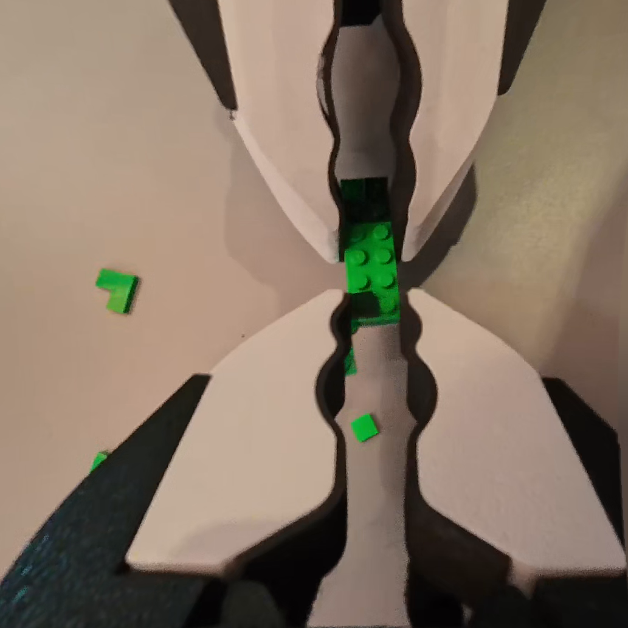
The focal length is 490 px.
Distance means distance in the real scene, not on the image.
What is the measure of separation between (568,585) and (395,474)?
117mm

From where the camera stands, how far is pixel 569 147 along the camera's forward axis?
175 mm

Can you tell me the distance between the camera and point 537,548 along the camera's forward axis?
61 millimetres

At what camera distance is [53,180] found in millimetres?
231

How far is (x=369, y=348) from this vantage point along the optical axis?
0.182m

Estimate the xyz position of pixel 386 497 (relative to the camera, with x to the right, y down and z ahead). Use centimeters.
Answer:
(2.7, 6.6, 17.0)

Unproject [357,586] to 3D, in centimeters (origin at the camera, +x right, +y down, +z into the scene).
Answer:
(1.7, 9.6, 16.8)

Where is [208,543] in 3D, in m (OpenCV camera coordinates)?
(-0.013, 0.031, 0.067)

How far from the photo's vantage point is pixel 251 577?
0.213 feet

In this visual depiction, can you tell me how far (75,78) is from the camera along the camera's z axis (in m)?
0.238

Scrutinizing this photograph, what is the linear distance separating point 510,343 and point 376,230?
64mm

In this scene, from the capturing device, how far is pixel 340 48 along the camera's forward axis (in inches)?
8.17

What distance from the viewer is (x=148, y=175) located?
0.220 metres

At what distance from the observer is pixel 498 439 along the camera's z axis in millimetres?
78
